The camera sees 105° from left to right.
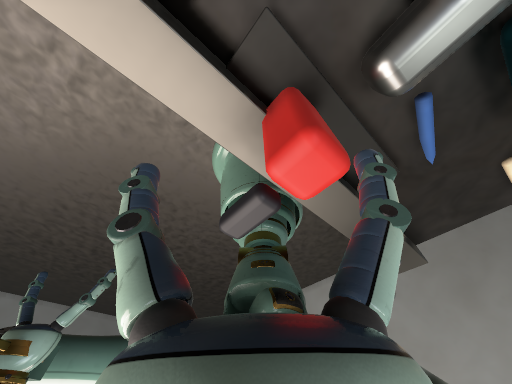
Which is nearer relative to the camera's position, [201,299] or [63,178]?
[63,178]

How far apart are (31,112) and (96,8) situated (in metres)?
1.28

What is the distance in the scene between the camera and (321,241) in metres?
1.64

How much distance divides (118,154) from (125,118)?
0.23m

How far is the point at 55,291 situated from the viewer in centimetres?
220.4

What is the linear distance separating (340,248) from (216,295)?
4.948ft

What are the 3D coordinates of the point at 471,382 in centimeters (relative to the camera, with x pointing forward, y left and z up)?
(109.0, -118.2, -104.5)

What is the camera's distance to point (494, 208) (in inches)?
13.68

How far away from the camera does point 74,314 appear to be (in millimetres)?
230

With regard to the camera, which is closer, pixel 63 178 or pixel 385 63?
pixel 385 63

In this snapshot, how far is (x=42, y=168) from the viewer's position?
1159 mm

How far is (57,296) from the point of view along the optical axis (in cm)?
228.8

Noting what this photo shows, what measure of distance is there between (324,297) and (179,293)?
7.496 ft

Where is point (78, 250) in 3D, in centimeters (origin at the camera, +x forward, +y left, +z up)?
(169.8, 151.8, -50.0)

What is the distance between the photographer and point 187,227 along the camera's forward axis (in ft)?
4.97

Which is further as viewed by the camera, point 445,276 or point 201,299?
point 201,299

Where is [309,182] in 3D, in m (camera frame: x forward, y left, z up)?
(0.140, -0.038, 0.007)

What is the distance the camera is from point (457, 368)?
3.767 feet

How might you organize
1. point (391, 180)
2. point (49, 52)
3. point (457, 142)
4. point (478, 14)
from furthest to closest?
point (49, 52), point (457, 142), point (478, 14), point (391, 180)

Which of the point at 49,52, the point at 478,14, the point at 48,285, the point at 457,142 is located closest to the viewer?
the point at 478,14

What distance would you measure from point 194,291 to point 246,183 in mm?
2061

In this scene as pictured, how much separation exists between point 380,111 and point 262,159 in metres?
0.15

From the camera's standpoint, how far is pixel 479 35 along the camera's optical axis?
0.630 feet
